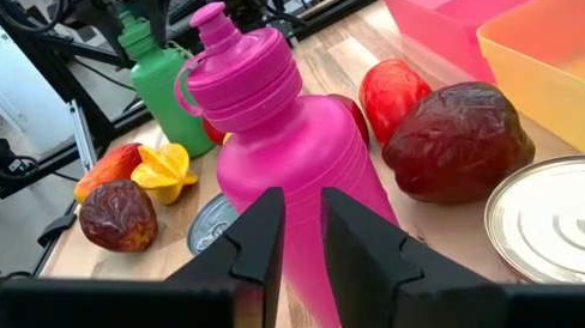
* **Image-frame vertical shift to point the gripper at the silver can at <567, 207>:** down
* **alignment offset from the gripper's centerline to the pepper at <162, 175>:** left by 5.1 in, down by 5.7 in
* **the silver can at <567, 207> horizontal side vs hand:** right
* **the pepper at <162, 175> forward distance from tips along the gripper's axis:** 12.0 in
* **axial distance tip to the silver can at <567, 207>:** 2.9 in
